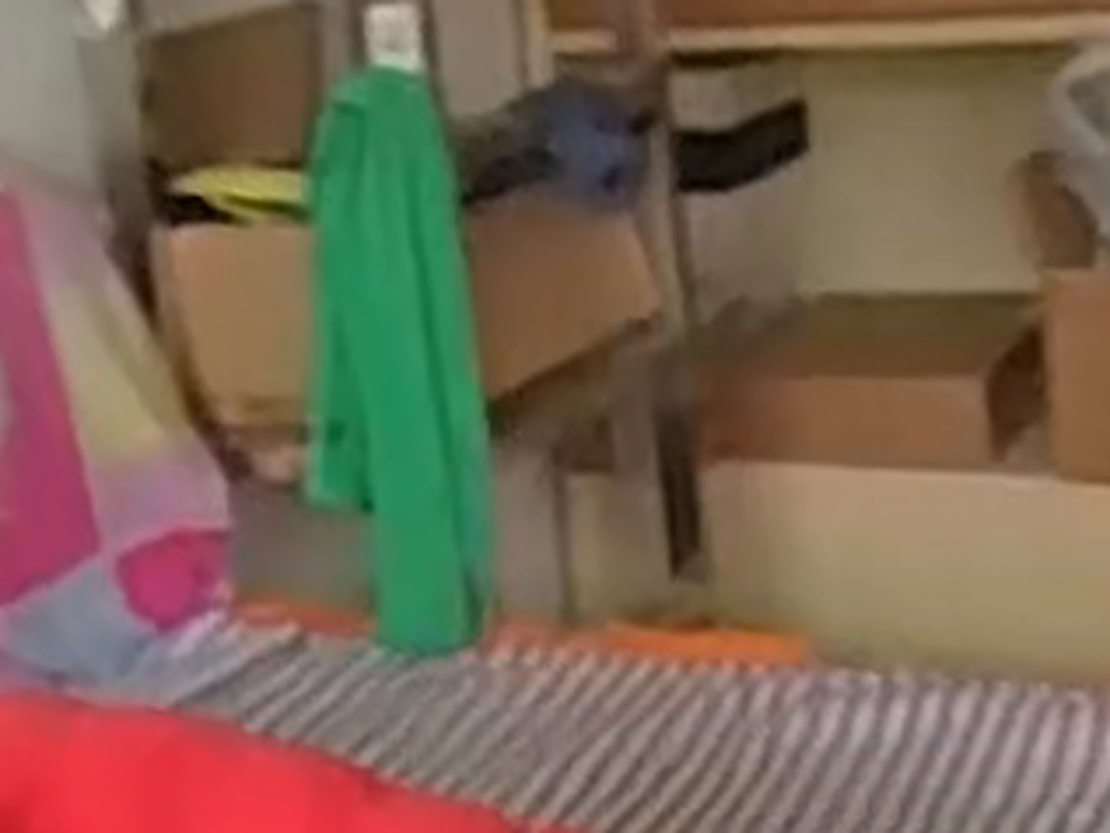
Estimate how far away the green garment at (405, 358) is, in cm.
178.0
